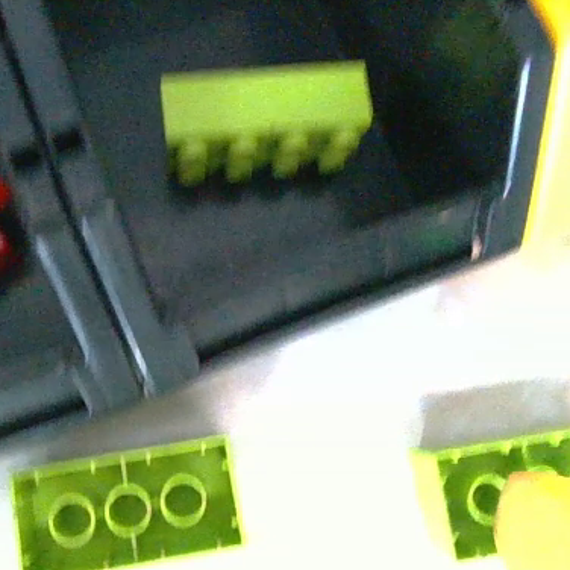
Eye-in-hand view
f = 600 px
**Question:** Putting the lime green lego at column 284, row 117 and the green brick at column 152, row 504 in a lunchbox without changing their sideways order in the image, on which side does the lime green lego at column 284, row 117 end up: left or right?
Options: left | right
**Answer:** right

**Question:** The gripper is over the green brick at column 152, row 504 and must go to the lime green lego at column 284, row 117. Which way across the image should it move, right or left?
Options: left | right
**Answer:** right

